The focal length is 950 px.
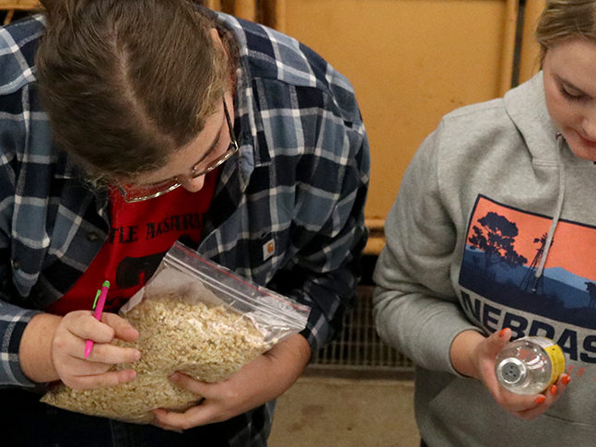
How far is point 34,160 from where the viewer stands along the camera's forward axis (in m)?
1.20

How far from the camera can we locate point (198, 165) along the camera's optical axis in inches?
45.8

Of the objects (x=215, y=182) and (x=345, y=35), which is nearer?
(x=215, y=182)

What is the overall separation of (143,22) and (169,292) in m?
0.38

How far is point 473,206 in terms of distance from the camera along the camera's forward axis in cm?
131

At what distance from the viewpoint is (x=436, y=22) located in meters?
2.85

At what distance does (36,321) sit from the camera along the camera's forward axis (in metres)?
1.25

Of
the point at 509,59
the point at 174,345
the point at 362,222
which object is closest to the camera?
the point at 174,345

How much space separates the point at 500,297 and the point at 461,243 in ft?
0.31

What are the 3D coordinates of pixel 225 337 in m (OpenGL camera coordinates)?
(-0.09, -0.15, -1.25)

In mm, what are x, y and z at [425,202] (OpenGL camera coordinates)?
(182, 30, -1351)

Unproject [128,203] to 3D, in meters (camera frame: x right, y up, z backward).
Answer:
(-0.22, 0.03, -1.28)

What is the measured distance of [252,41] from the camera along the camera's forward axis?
129cm

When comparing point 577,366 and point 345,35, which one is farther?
point 345,35

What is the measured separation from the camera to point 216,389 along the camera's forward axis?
51.3 inches

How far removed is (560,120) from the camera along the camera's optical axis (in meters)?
1.20

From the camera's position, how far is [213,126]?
1.14 metres

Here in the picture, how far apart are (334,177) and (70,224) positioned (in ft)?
1.21

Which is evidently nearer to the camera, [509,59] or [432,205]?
[432,205]

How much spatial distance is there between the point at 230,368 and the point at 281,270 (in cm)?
25

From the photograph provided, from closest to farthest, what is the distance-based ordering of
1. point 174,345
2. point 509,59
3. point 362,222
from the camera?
point 174,345 < point 362,222 < point 509,59

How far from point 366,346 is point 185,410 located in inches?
72.9

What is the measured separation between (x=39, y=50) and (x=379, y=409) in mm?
1998
